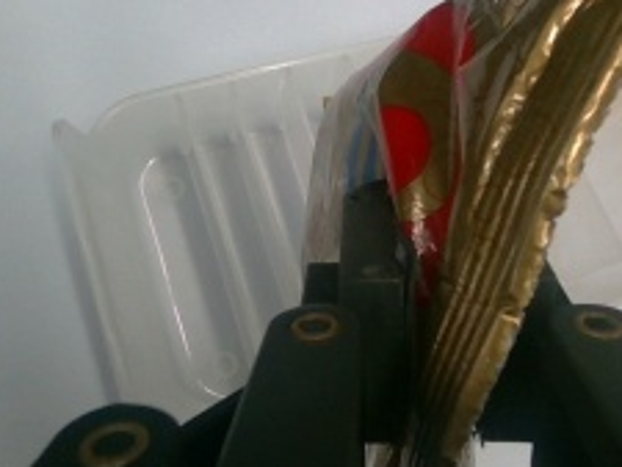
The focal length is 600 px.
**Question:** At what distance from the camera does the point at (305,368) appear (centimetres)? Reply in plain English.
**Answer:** The distance from the camera to the point at (305,368) is 7 centimetres.

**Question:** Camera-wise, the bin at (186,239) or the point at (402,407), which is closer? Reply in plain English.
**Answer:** Out of the bin at (186,239) and the point at (402,407), closest to the camera is the point at (402,407).

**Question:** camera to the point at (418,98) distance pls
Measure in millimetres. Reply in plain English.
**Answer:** Along the camera's viewing axis, the point at (418,98) is 82 millimetres out.

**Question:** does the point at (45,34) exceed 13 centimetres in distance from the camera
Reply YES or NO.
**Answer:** YES

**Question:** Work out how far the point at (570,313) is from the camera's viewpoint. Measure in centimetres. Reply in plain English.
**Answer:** The point at (570,313) has a depth from the camera of 7 centimetres.

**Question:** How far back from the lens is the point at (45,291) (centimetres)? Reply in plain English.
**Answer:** The point at (45,291) lies at roughly 29 centimetres from the camera.

